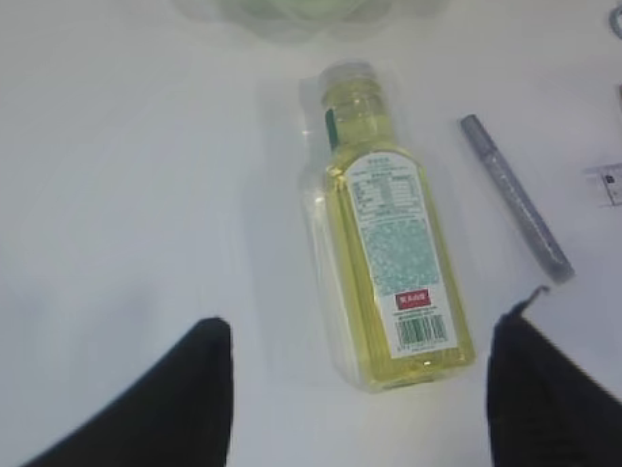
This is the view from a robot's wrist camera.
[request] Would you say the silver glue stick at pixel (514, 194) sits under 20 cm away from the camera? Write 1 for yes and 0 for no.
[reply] 0
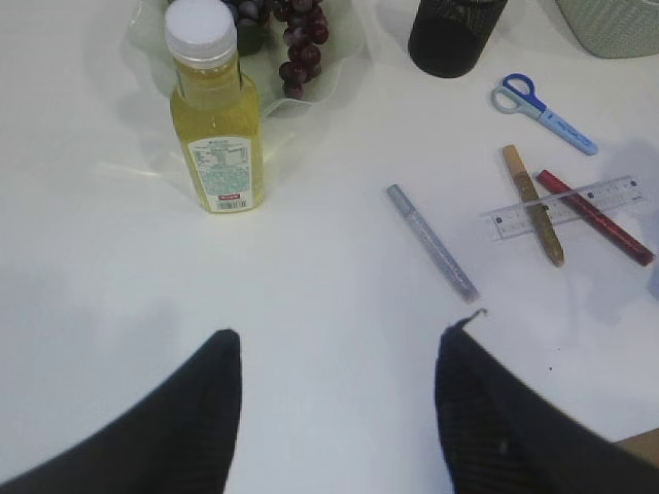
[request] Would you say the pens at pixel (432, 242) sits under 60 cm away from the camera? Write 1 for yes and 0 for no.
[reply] 1
